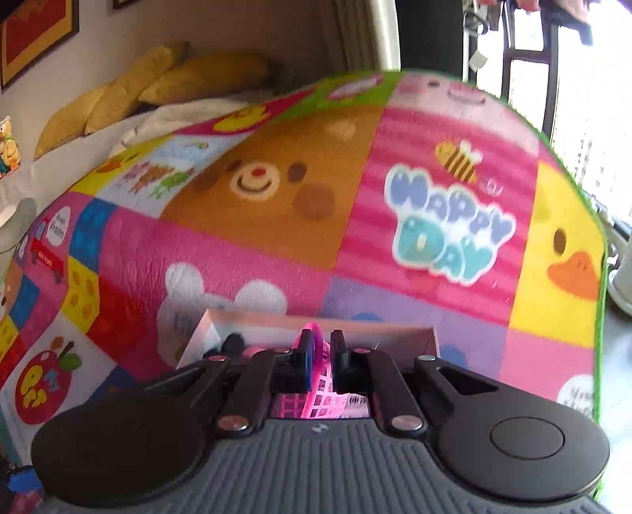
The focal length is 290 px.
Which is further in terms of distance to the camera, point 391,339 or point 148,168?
point 148,168

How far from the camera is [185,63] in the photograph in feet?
2.280

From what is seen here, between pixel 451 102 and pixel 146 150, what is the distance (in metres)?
0.494

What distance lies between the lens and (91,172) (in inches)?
17.84

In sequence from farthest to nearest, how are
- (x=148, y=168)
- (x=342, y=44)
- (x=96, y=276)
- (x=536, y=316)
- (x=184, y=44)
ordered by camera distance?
(x=184, y=44) → (x=342, y=44) → (x=148, y=168) → (x=96, y=276) → (x=536, y=316)

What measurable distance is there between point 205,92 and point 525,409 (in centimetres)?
92.3

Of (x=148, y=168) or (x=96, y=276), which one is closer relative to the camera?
(x=96, y=276)

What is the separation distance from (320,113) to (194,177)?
166 mm

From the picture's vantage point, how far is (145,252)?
0.287 m

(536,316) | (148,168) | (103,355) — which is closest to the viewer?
(536,316)

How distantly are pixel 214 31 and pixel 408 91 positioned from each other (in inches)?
34.15

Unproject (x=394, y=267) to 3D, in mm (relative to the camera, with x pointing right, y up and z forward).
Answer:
(69, 0, 270)

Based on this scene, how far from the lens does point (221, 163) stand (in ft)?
1.015

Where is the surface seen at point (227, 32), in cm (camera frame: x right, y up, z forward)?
(-31.5, 79.7, 72.4)

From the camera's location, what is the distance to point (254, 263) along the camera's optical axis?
0.900 feet

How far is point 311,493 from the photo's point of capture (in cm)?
3.9

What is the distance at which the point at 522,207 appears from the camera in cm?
26.2

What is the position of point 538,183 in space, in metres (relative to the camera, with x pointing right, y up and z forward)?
(0.250, 0.097, 0.260)

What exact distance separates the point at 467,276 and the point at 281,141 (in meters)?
0.239

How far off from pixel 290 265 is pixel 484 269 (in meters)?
0.195

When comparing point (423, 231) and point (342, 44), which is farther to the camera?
point (342, 44)

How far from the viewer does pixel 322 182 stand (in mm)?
266

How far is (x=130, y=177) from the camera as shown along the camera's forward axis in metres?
0.358
